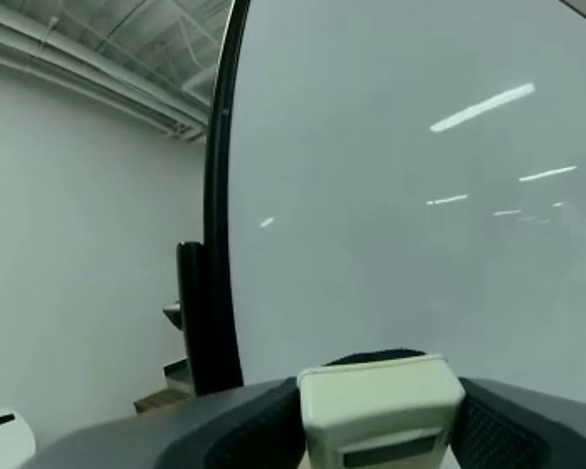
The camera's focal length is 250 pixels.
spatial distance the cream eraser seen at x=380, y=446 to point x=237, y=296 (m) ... 0.165
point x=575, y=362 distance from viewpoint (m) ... 0.142
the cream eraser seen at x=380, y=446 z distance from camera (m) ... 0.064
